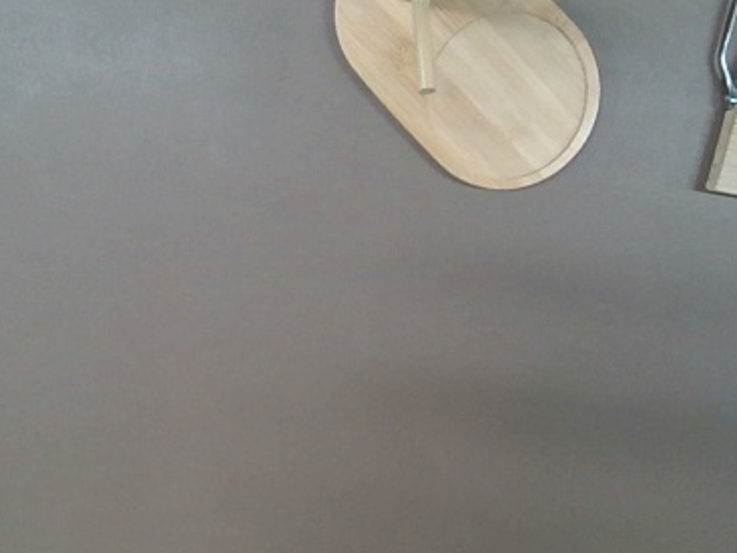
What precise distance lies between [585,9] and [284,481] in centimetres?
43.7

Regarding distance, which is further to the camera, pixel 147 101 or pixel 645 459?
pixel 645 459

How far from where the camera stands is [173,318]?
616mm

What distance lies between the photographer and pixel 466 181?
2.012 feet

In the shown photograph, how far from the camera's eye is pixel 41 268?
601 millimetres

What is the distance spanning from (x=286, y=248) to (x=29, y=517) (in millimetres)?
324

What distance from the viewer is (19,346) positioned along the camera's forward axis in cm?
61.0

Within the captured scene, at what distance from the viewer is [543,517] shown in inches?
26.33

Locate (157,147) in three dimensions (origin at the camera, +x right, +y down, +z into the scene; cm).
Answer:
(-16.2, -9.8, 59.3)

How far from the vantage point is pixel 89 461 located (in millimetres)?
632

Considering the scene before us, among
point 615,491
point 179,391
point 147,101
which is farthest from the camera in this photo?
point 615,491

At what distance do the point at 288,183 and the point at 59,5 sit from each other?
0.214m

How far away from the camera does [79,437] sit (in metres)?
0.627

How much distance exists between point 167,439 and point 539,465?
0.313 metres

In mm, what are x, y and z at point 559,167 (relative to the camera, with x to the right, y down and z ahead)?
(142, -81, 609)

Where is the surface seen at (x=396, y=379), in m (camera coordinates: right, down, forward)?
(0.022, 0.084, 0.638)

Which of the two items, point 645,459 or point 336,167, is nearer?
point 336,167

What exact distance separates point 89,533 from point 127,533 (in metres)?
0.033

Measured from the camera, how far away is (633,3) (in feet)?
1.974

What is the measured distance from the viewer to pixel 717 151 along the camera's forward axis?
615 mm

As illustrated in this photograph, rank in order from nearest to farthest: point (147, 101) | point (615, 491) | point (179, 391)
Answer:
1. point (147, 101)
2. point (179, 391)
3. point (615, 491)

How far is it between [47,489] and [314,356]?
0.845ft

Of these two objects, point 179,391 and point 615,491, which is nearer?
point 179,391
